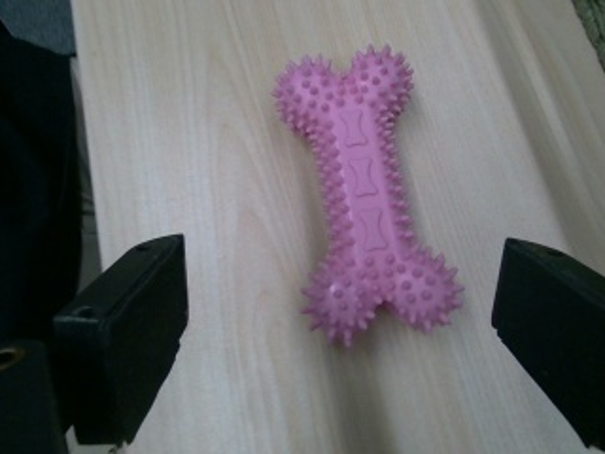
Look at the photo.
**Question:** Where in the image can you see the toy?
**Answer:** (367, 190)

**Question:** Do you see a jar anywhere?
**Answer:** no

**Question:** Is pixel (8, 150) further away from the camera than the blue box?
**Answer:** not in frame

